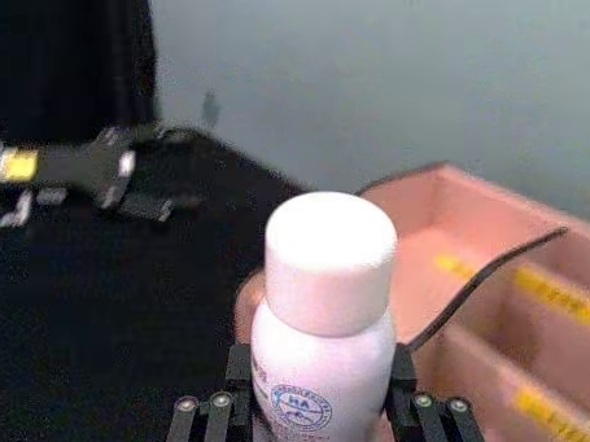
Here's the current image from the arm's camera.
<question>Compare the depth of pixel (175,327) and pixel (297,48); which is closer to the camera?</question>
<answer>Pixel (175,327)</answer>
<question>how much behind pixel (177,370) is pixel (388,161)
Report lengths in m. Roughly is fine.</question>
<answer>0.17 metres</answer>
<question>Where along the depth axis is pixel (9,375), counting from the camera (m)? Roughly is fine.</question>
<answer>0.38 metres</answer>
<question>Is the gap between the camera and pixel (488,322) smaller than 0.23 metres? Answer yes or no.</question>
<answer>No</answer>
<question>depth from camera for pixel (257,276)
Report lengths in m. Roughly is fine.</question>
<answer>0.34 metres</answer>
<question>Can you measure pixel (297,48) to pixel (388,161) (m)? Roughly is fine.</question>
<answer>0.19 metres</answer>
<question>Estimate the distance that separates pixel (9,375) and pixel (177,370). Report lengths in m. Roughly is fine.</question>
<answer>0.12 metres</answer>
